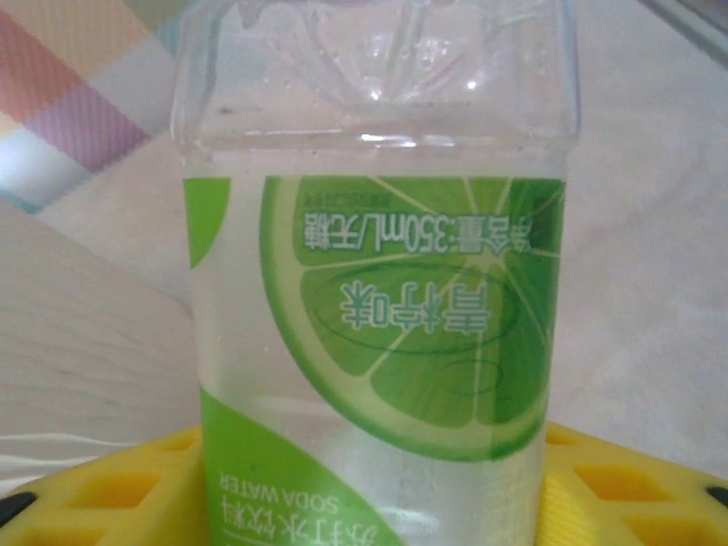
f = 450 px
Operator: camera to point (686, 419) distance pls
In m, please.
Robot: 0.230
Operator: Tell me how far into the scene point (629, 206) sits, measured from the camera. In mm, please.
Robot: 283
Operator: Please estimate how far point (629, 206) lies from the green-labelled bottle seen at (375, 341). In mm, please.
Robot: 290
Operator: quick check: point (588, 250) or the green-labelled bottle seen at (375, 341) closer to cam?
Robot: green-labelled bottle seen at (375, 341)
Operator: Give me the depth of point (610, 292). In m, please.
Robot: 0.268
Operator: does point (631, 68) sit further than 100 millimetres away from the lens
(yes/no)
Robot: yes
